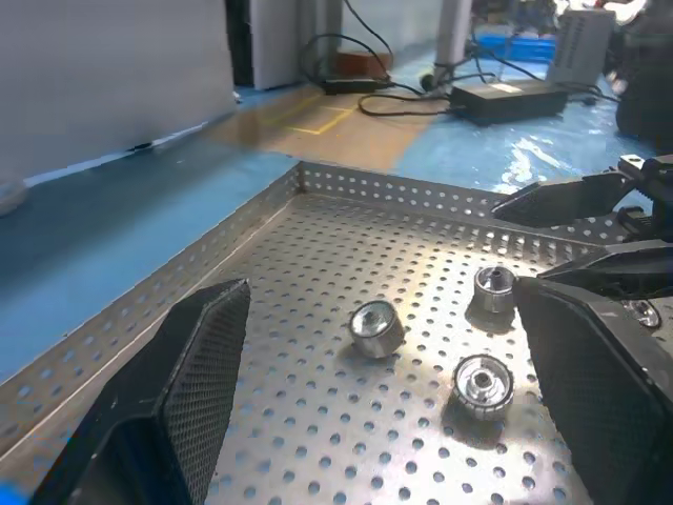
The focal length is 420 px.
<question>The surface at column 284, row 430 — depth?
Options: 0.404 m | 0.242 m</question>
<answer>0.242 m</answer>
<question>how far is the surface at column 78, row 341 from the surface at column 35, row 169 in real life
Options: 0.887 m | 0.578 m | 0.377 m | 1.361 m</question>
<answer>0.377 m</answer>
<question>Which one is closer up, the surface at column 196, row 473 or the surface at column 35, row 169?
Options: the surface at column 196, row 473 | the surface at column 35, row 169</question>
<answer>the surface at column 196, row 473</answer>
<question>How far back from the lens is the surface at column 398, row 302?
Options: 0.339 m | 0.204 m | 0.123 m</question>
<answer>0.339 m</answer>
